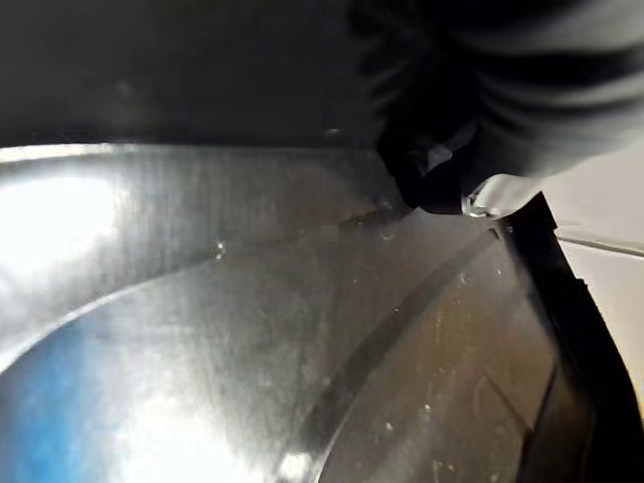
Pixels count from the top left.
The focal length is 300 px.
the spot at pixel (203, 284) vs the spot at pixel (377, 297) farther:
spot at pixel (377, 297)
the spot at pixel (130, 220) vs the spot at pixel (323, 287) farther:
spot at pixel (323, 287)
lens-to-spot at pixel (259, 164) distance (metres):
0.09
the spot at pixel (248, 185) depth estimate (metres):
0.09
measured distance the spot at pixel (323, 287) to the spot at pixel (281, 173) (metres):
0.04
